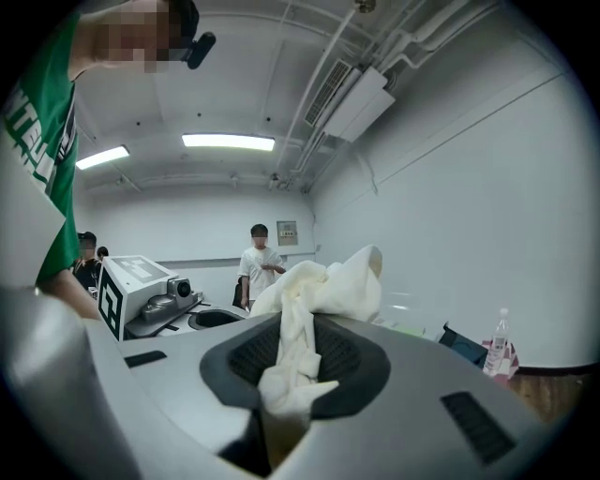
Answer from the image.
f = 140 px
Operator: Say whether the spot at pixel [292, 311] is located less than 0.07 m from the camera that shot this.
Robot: no
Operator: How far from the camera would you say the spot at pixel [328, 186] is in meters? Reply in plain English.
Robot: Approximately 2.69 m.
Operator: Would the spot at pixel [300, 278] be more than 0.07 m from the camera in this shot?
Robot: yes
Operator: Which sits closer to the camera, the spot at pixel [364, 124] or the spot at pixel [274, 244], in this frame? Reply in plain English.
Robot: The spot at pixel [364, 124], I think.
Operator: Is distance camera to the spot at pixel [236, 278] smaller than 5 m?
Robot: yes
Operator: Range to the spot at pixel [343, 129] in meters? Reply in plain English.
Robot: I'd say 1.53 m.
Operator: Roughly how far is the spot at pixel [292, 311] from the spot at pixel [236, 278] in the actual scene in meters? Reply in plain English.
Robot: My estimate is 2.88 m.
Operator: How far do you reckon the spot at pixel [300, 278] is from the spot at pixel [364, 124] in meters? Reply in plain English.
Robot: It's about 2.20 m.
